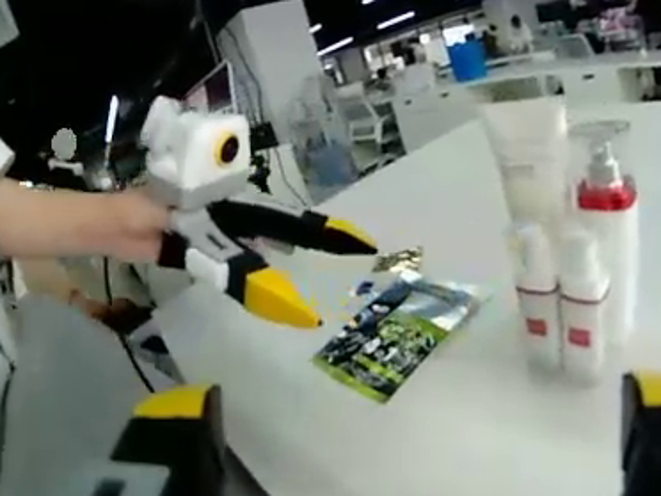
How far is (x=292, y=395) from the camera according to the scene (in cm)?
33.0

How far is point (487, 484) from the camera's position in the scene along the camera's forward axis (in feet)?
0.59

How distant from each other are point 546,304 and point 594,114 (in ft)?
2.85

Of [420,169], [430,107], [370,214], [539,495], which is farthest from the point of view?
[430,107]

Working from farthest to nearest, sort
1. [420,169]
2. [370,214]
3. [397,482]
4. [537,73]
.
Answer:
[537,73] → [420,169] → [370,214] → [397,482]

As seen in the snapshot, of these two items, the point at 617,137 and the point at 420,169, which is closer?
the point at 617,137

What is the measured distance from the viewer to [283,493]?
232mm

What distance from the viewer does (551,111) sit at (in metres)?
0.19

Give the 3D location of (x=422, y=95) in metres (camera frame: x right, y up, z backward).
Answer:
(0.722, 1.272, -2.839)

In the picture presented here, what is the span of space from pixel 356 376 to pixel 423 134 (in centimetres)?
300.7

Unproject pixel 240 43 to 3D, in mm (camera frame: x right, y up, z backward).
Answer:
(-1367, 2693, -4445)

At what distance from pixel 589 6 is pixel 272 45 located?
4.22 meters

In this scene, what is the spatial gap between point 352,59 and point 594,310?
5901mm

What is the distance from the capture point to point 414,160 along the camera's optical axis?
90.5cm

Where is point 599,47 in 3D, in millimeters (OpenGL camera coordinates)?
(2541, 1993, -2542)

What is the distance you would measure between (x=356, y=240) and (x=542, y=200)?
0.438 feet

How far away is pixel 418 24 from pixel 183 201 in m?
5.83

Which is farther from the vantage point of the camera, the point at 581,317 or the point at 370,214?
the point at 370,214

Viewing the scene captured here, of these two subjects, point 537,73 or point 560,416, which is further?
point 537,73

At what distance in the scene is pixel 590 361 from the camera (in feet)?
0.61

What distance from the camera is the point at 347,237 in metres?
0.27

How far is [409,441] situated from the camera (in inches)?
9.31

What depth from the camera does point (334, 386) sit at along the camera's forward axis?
12.60 inches
